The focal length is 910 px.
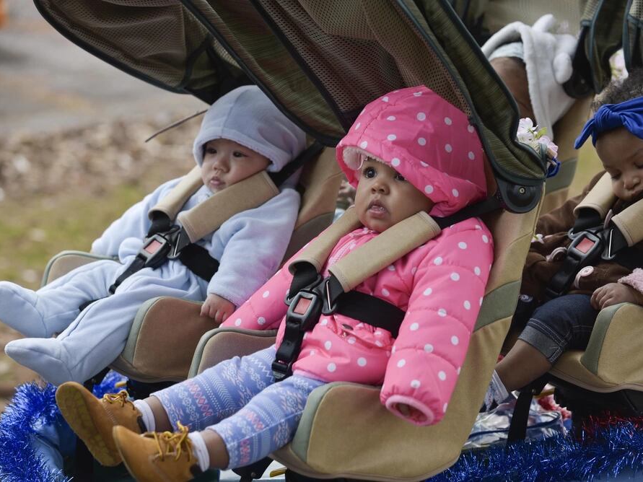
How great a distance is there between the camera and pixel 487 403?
2540 millimetres

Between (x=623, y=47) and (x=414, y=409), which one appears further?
(x=623, y=47)

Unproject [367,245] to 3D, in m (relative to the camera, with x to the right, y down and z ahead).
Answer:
(0.12, 0.01, 2.31)

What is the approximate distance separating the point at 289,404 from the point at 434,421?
345 millimetres

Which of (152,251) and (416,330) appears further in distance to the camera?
(152,251)

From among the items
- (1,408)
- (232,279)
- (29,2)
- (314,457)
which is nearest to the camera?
(314,457)

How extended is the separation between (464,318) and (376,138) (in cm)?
53

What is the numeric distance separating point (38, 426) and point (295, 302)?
99 cm

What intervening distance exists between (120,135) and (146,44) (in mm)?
4589

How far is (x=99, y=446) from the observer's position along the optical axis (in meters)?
2.11

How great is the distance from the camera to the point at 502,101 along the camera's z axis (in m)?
2.16

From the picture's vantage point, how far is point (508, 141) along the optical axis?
86.8 inches

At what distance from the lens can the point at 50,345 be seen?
8.20ft

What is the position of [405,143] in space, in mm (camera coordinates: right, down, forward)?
(215, -247, 2316)

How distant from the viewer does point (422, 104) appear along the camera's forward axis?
236cm

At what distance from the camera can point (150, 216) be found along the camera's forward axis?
3054mm

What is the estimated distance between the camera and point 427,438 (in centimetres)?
217

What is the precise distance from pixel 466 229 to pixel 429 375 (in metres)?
0.46

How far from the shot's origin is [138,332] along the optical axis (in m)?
2.61

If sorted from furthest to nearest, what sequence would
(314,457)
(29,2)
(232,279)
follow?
(29,2)
(232,279)
(314,457)

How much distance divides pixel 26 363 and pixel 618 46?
2.18 meters

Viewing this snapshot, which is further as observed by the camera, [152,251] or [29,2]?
[29,2]

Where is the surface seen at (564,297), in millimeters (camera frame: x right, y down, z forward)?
(703, 164, 2627)
